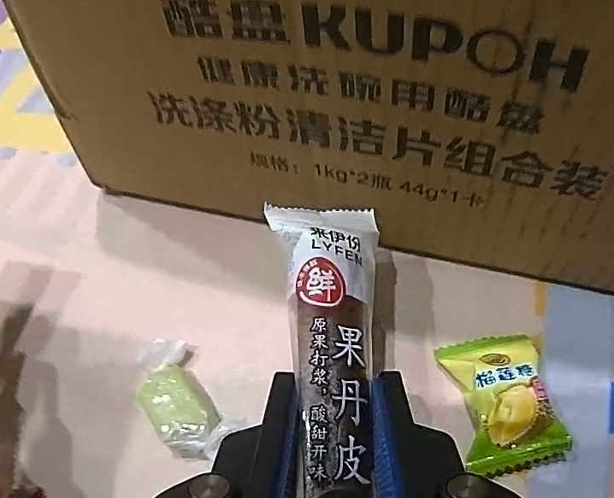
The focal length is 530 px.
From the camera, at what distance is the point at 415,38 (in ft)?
0.355

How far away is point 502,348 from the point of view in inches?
6.02

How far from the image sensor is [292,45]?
0.121 m

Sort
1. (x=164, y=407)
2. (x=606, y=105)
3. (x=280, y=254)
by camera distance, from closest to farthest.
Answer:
(x=606, y=105) → (x=164, y=407) → (x=280, y=254)

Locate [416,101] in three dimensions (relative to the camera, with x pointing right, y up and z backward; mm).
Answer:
(26, 36, -123)

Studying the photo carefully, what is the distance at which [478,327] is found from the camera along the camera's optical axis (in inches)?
6.45

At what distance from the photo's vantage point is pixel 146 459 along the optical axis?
150 millimetres

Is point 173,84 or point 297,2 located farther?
point 173,84

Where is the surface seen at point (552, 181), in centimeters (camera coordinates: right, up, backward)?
(6.5, 1.8, -12.9)

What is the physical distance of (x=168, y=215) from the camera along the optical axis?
0.204 metres

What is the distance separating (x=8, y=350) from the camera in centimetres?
17.6

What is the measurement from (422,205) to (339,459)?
8.6cm

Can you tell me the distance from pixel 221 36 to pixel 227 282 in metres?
0.088

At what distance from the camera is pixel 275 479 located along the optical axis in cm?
7.8

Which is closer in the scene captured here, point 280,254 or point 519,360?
point 519,360

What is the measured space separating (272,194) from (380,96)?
0.061 meters

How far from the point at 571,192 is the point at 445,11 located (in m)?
0.063

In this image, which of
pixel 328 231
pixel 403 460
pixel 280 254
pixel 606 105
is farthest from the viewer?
pixel 280 254

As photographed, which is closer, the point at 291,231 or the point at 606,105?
the point at 606,105

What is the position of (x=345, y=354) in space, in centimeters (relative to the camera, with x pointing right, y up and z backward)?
(0.8, -2.2, -11.0)

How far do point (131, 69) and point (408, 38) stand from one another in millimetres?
83

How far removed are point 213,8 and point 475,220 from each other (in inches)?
3.79

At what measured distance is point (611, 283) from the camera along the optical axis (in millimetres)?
157
